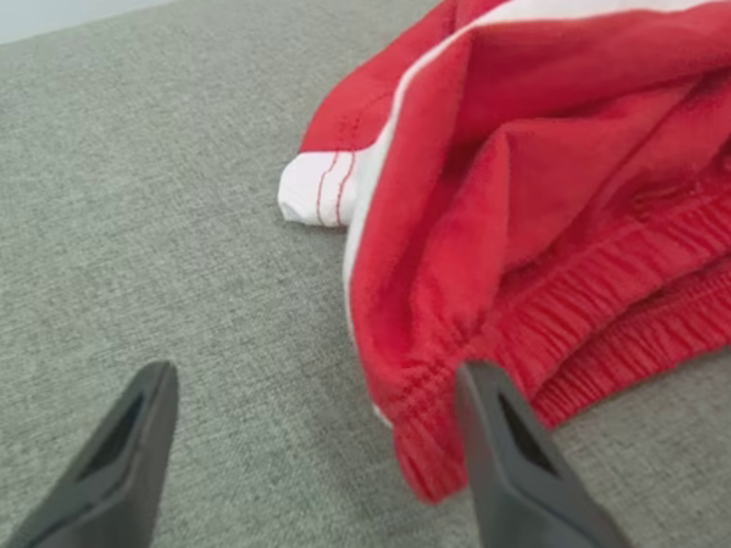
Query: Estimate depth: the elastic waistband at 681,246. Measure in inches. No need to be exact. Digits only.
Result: 6
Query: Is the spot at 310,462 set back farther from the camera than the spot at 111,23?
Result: No
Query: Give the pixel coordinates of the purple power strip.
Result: Not in view
